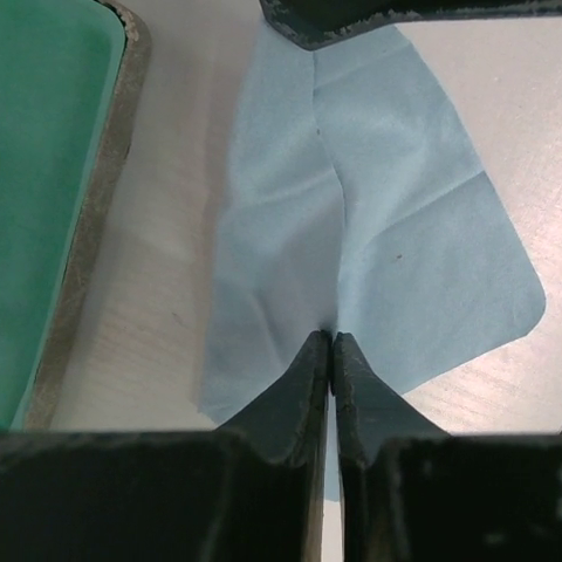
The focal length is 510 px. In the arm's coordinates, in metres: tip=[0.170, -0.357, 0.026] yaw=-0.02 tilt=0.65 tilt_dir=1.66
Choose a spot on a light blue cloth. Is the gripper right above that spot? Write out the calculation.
Light blue cloth: at (369, 248)
Spot straight below the gripper: (335, 327)
Offset right in the image ≈ 0.010 m
Offset up in the image ≈ 0.026 m
Image right, in the arm's axes = (cos(yaw), sin(yaw)) = (cos(-0.02), sin(-0.02)) = (1.000, -0.020)
Image up, in the arm's axes = (-sin(yaw), cos(yaw)) = (0.020, 1.000)
Move = offset right · image right + offset up · image up = 0.010 · (1.000, -0.020) + 0.026 · (0.020, 1.000) = (0.011, 0.026) m
New position = tip + move = (0.170, -0.357) + (0.011, 0.026) = (0.181, -0.331) m
Distance to move = √(0.011² + 0.026²) = 0.028 m
Lined up (within 0.02 m)? 0.028 ≥ 0.02, so no
